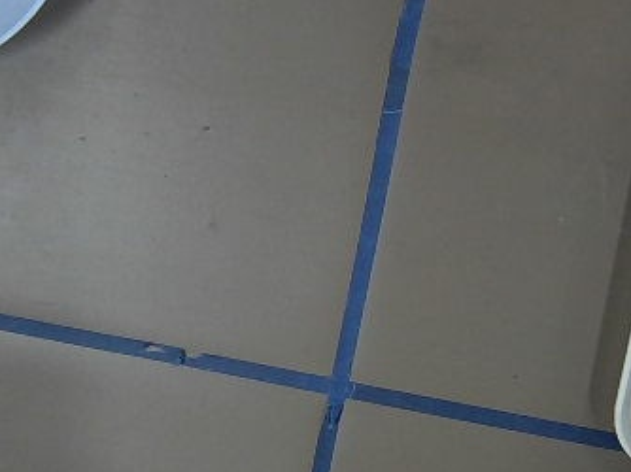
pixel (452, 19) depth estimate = 17.1 in
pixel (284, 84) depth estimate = 17.8 in
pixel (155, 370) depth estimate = 19.5 in
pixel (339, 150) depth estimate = 17.9 in
